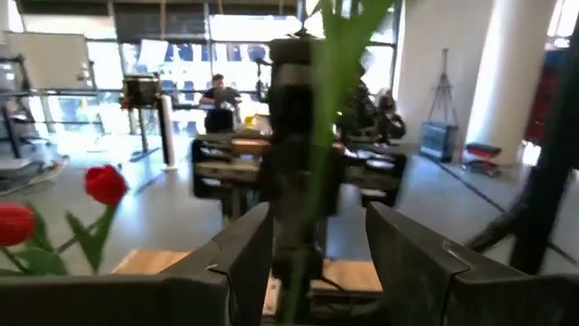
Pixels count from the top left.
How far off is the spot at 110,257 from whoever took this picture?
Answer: The camera is 2026 millimeters from the spot at 110,257.
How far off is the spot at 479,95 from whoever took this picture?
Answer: The camera is 3863 millimeters from the spot at 479,95.
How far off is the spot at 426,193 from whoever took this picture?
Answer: The camera is 3179 millimeters from the spot at 426,193.
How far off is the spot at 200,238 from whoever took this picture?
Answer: The camera is 2302 millimeters from the spot at 200,238.
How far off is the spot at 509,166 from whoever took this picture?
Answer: The camera is 3803 millimeters from the spot at 509,166.
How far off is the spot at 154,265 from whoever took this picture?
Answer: The camera is 641 millimeters from the spot at 154,265.
